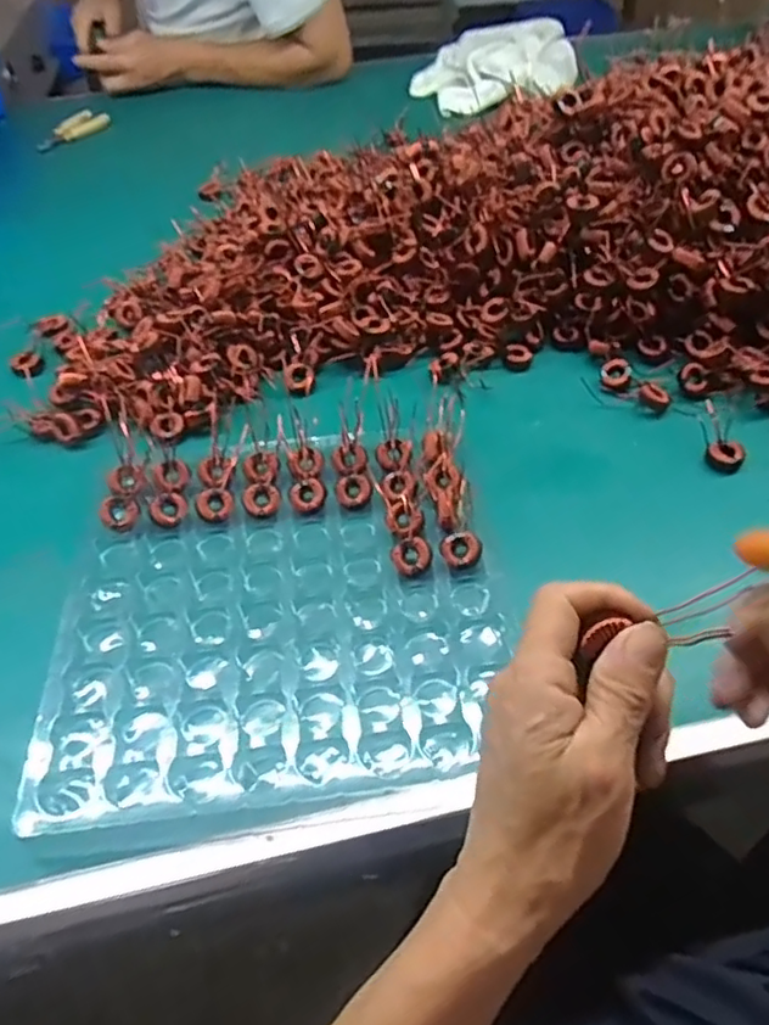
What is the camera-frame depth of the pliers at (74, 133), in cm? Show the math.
Edge pixels: (37, 146), (109, 115)
Actual size across the line of sight: about 11.6 cm
Size in pixels = sqrt((109 - 37)^2 + (146 - 115)^2) = 78 px
Focal length: about 720 px
Distance = focal length * actual size / size in pixels = 720 * 11.6 / 78 = 107.1 cm
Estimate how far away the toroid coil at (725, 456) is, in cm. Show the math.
Edge pixels: (704, 456), (745, 456)
Actual size across the line of sight: about 3.2 cm
Size in pixels = 745 - 704 = 41 px
Distance = focal length * actual size / size in pixels = 720 * 3.2 / 41 = 56.2 cm
